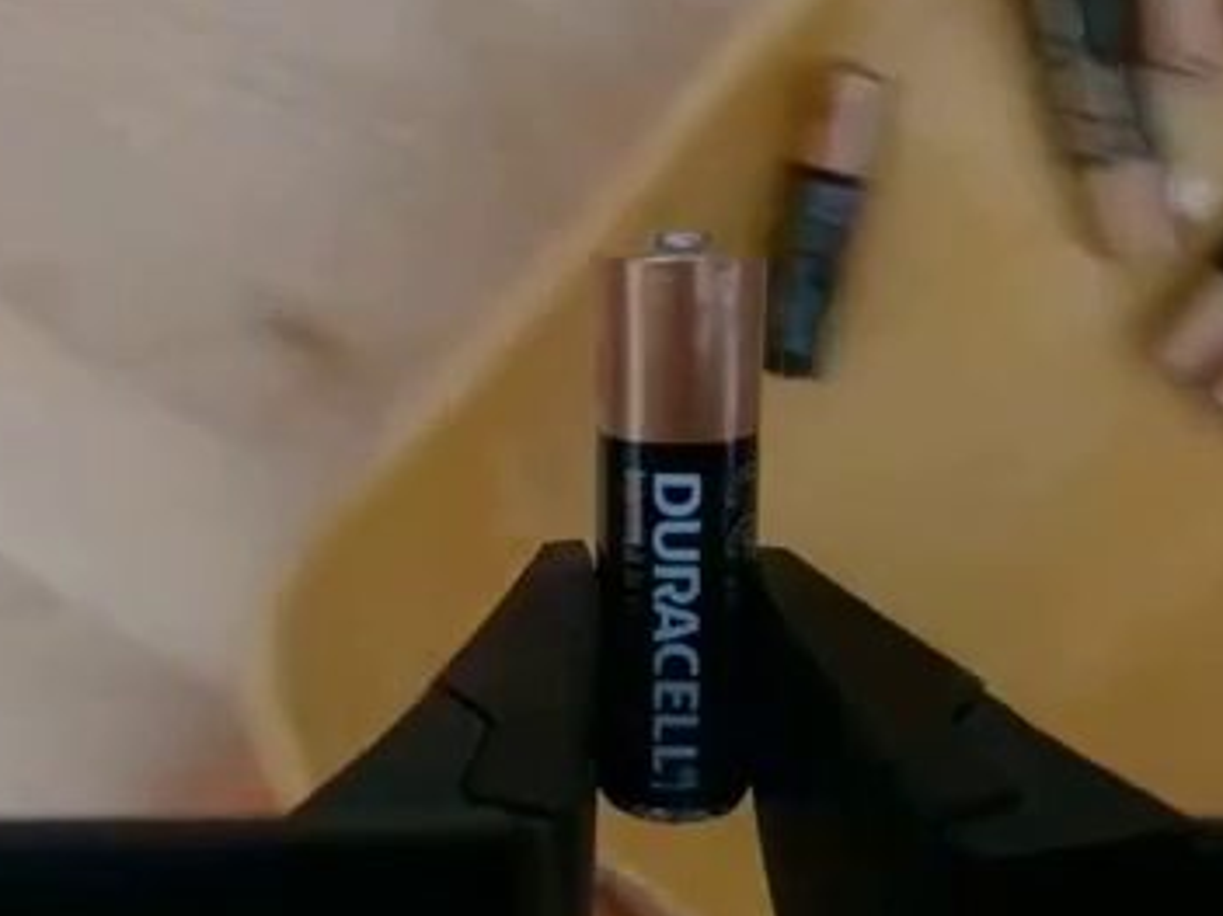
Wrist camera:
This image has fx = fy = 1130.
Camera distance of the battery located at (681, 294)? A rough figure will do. 9 cm.
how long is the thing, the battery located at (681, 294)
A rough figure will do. 5 cm.
